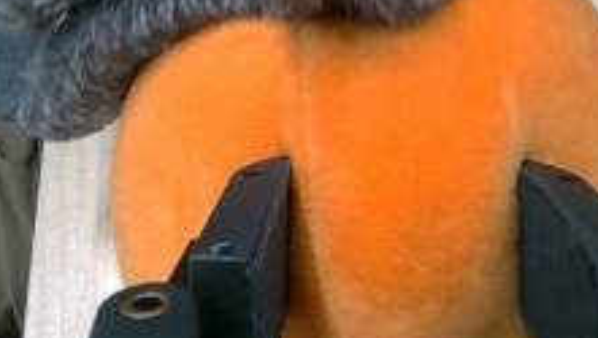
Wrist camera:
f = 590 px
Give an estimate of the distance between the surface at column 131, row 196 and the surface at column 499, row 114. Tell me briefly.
Around 6.8 cm.
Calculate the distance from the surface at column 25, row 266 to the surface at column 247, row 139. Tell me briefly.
23.7 cm
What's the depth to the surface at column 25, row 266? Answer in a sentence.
It's about 29.1 cm away.
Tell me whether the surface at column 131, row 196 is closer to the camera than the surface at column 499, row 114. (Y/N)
N
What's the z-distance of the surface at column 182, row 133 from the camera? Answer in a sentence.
The depth is 10.0 cm.
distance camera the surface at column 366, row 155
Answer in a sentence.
It's roughly 8.9 cm from the lens.
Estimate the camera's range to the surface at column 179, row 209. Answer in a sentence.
I'd say 10.1 cm.
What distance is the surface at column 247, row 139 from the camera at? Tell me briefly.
Close to 9.5 cm.
